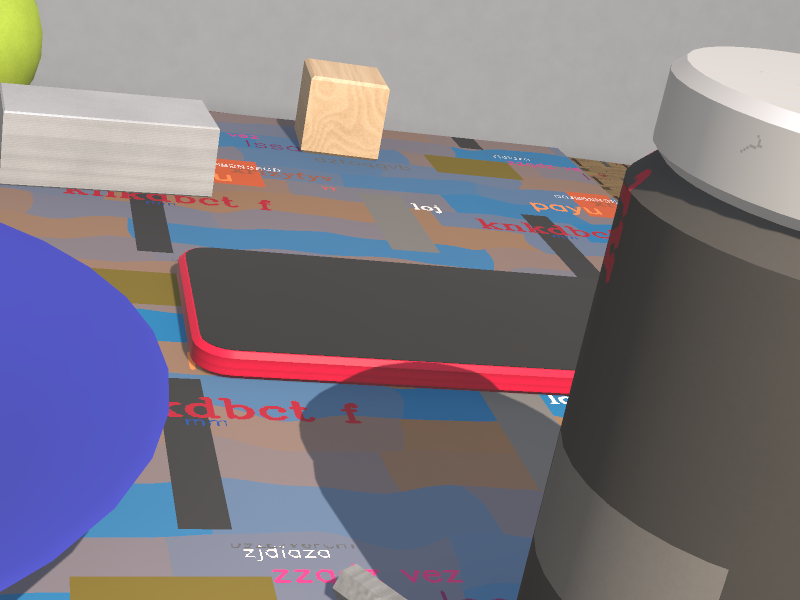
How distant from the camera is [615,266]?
0.20 meters

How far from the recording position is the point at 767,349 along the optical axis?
0.567 feet

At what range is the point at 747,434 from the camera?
17.7 centimetres

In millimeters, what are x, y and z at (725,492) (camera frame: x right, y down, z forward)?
(46, 27, 181)

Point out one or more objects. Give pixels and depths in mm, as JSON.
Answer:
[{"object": "phone", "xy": [381, 322], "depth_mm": 372}]

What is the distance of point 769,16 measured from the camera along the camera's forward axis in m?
4.08

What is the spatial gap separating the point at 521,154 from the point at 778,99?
1.410ft

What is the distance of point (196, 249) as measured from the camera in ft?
1.31

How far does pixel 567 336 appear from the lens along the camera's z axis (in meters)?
0.39

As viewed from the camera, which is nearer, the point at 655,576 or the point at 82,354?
the point at 655,576

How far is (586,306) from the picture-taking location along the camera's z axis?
413 mm

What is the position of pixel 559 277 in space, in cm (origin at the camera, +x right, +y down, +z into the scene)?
(5.4, -0.8, 43.3)

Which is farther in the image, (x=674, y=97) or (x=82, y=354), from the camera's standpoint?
(x=82, y=354)

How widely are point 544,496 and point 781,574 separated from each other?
0.158 ft

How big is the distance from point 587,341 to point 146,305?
7.81 inches

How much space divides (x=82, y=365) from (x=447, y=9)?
3727mm

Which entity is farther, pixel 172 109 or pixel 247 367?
pixel 172 109

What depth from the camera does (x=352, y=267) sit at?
1.339ft
